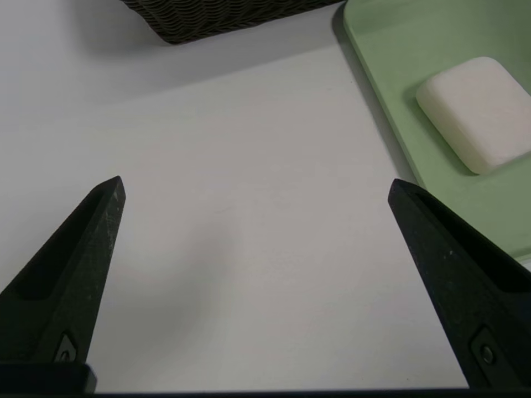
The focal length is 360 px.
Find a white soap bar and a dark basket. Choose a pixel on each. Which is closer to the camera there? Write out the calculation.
White soap bar: at (490, 120), depth ~ 25.7 cm
Dark basket: at (183, 20), depth ~ 31.4 cm
Compare the depths: 25.7 < 31.4
Closer to the camera: white soap bar
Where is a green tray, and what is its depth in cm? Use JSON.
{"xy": [416, 36], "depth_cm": 32.3}
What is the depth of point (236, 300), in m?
0.262
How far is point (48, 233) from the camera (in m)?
0.297
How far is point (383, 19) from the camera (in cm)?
33.4
